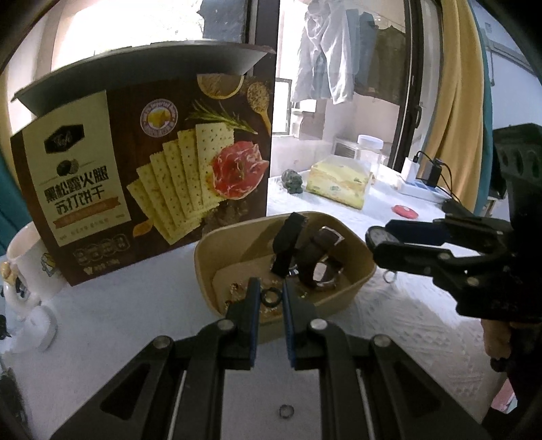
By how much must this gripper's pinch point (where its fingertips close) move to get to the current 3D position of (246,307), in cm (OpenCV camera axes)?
(-1.0, 0.1, -3.7)

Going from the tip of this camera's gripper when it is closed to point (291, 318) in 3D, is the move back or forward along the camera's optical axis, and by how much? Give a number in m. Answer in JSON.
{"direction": "back", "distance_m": 0.046}

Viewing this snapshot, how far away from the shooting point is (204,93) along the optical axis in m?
0.177

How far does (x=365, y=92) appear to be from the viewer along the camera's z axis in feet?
4.044

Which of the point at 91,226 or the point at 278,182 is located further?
the point at 278,182

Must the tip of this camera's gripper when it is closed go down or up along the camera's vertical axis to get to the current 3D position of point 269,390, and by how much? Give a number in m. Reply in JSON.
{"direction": "down", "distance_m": 0.095}

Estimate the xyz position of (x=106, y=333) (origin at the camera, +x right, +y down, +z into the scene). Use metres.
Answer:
(-0.168, 0.107, 0.148)

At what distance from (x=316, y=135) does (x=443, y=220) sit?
7.414 feet

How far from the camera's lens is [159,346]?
62 mm

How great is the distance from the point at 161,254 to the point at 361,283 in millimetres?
240

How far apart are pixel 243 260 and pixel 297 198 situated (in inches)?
7.75

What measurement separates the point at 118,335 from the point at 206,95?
265 mm

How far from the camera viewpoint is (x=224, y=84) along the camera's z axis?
181 mm

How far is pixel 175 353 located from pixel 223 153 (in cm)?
21.8

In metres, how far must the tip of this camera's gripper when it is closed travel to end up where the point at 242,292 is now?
0.080

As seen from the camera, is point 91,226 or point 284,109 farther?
point 284,109

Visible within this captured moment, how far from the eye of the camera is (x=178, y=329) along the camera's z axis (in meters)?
0.172

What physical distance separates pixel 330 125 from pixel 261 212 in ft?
7.340

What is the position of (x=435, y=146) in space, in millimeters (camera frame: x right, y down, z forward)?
(827, -421, 713)

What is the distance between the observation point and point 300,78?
1.218 metres

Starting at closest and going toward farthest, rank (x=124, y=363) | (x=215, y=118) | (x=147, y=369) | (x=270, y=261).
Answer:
1. (x=147, y=369)
2. (x=124, y=363)
3. (x=215, y=118)
4. (x=270, y=261)

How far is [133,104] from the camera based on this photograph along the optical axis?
0.457 ft

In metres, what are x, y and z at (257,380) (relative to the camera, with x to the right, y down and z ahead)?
(-0.009, 0.124, 0.141)

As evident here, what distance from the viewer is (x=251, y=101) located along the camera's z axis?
0.213 metres

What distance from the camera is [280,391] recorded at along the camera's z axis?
0.133 metres

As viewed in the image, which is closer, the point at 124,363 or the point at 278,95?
the point at 124,363

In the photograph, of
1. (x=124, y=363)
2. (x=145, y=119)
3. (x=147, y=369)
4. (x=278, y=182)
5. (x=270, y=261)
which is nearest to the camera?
(x=147, y=369)
